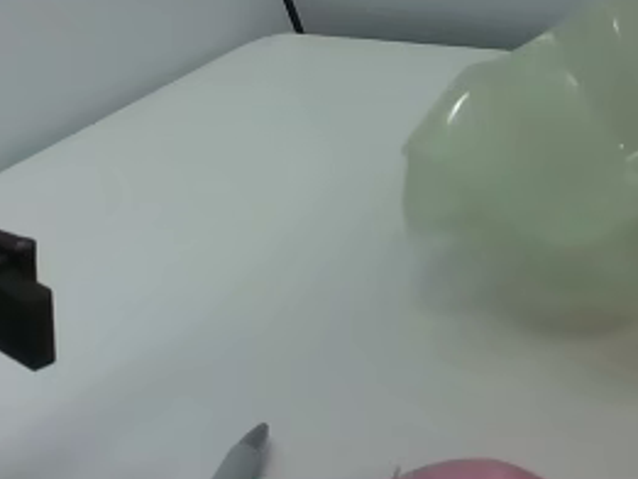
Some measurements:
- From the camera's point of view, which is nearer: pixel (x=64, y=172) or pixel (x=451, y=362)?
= pixel (x=451, y=362)
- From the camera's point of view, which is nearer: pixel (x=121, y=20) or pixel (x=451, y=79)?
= pixel (x=451, y=79)
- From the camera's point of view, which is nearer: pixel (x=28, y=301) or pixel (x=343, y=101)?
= pixel (x=28, y=301)
